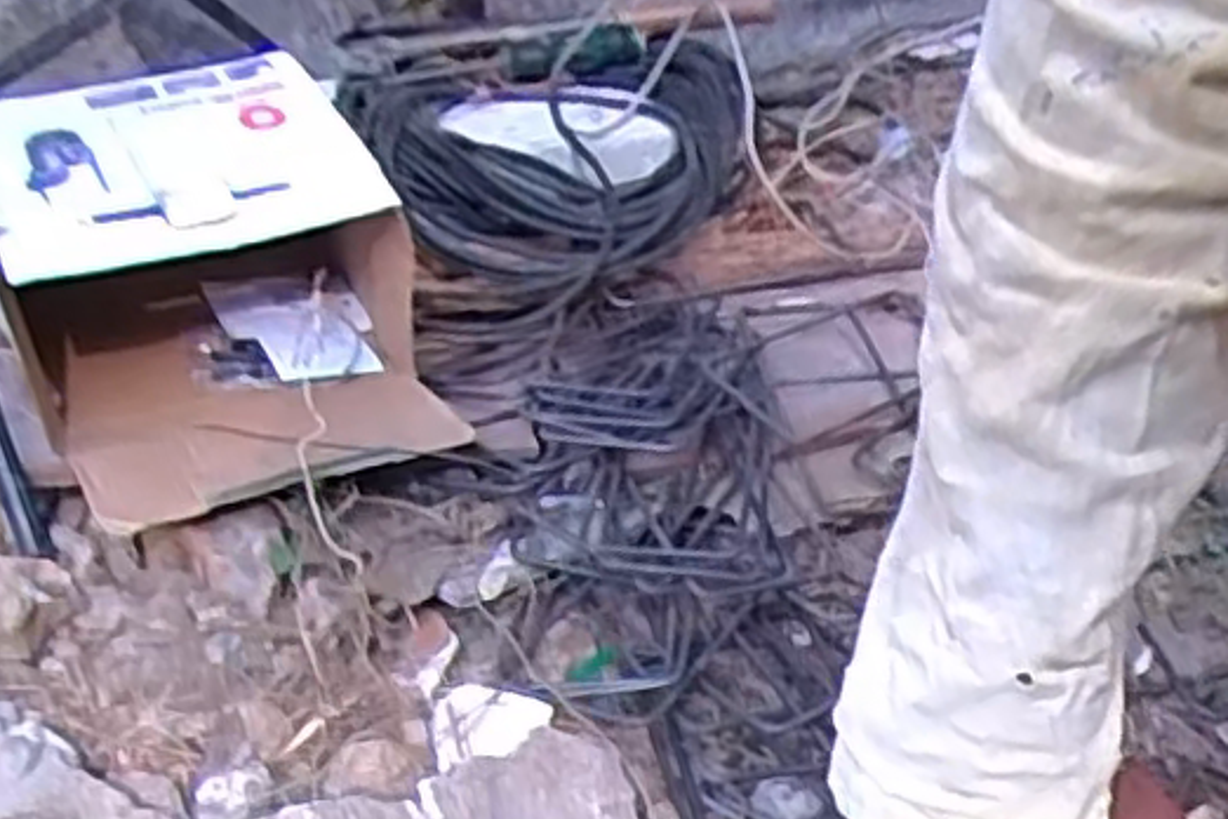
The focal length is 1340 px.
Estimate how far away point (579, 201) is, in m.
0.936
